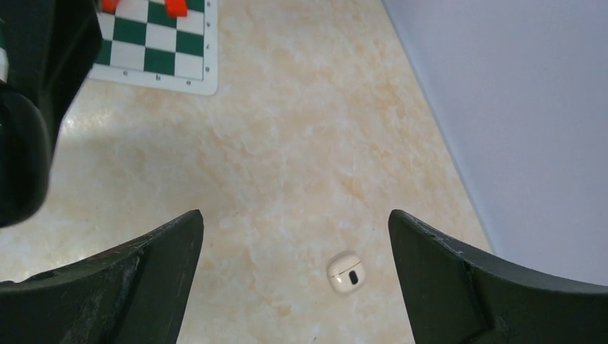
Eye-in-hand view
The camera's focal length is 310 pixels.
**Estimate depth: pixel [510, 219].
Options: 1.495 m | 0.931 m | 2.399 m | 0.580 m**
0.580 m

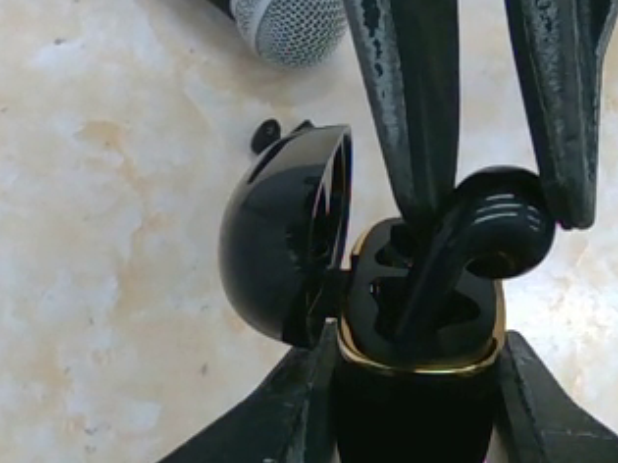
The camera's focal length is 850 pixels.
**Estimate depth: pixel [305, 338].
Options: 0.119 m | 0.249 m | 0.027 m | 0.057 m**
0.119 m

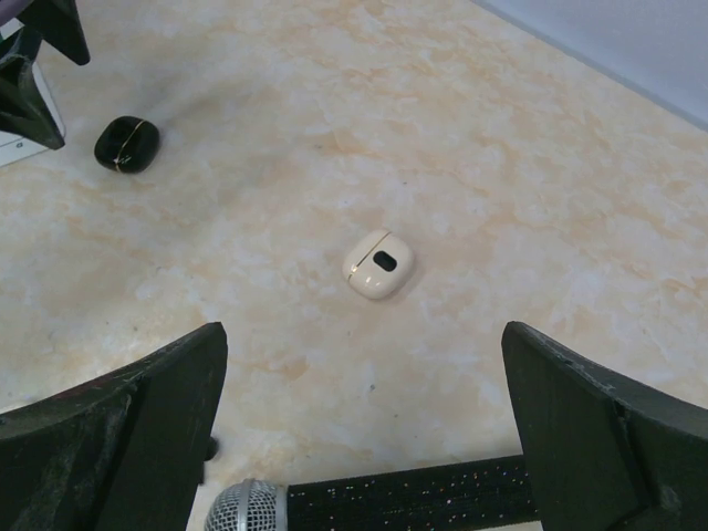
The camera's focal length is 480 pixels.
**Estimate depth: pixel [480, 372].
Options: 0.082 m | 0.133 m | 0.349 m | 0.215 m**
0.349 m

